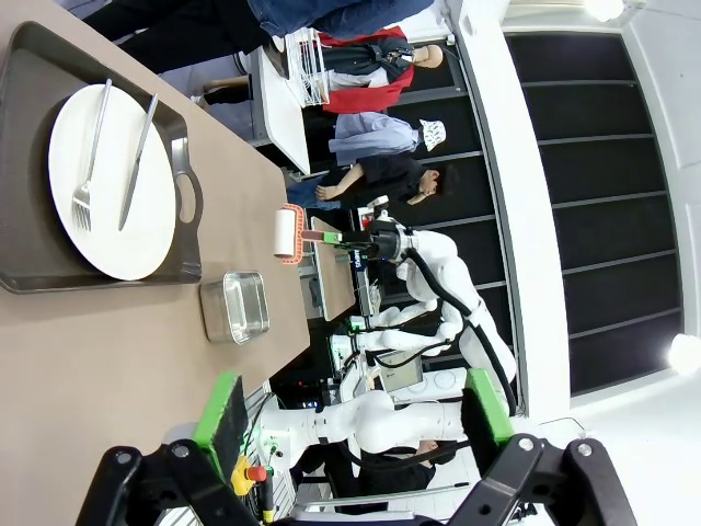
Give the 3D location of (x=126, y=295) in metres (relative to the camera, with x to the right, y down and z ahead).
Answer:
(-0.283, 0.033, 0.452)

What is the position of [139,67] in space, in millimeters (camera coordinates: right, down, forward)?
(-332, -319, 513)

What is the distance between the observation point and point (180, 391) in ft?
1.739

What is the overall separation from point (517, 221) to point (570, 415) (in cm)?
243.6

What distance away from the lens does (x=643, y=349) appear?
414.8cm

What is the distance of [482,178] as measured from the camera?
4689 mm

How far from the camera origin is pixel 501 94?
14.674 feet

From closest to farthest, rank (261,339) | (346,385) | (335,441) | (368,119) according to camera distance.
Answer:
(261,339) → (335,441) → (346,385) → (368,119)

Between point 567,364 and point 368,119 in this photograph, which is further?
point 567,364

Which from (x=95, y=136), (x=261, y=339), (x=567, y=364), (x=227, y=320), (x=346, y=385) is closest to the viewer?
(x=95, y=136)

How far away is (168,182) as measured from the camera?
0.549 m

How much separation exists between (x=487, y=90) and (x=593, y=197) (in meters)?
1.908

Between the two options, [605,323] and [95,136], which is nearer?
[95,136]

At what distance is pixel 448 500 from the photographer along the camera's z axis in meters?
2.980

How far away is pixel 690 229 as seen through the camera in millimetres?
3752

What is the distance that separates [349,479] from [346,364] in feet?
2.336

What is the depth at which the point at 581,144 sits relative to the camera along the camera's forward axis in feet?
14.367

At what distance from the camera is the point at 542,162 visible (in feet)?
14.594

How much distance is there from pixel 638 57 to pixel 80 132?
6.461m

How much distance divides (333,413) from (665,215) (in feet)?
17.742

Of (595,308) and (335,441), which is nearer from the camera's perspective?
(335,441)

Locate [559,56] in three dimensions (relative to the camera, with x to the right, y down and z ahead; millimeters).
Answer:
(2917, -2959, 4447)

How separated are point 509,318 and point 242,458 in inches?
171.67
